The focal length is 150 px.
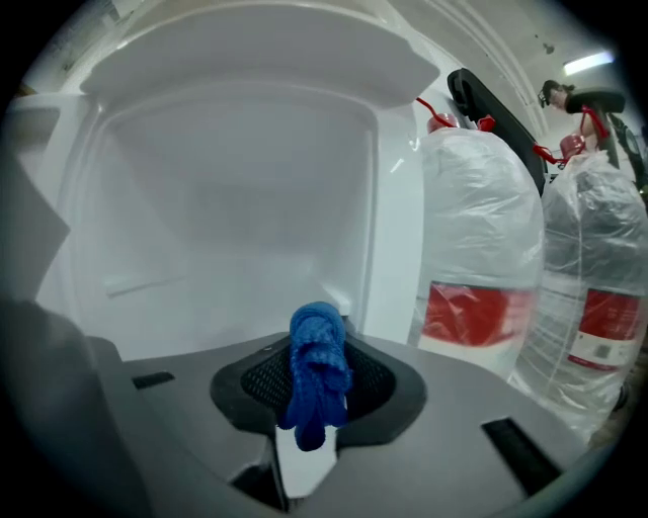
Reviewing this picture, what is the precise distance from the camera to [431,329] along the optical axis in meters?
0.127

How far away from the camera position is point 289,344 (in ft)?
0.274

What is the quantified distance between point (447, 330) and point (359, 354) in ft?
0.354

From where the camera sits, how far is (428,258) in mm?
128

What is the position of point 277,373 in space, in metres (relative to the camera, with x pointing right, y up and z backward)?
(-0.026, -0.066, -0.071)

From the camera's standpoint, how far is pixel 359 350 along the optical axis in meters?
0.077

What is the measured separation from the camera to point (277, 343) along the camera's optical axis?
82mm

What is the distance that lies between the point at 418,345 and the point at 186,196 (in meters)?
0.370

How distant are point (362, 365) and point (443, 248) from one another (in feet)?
0.388

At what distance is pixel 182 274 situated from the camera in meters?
0.193

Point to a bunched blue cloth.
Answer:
(318, 372)

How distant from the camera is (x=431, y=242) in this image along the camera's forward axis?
0.410 feet

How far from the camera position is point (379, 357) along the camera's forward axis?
66 mm

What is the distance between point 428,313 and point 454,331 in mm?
31

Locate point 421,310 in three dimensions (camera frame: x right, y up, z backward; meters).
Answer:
(0.096, -0.055, -0.133)
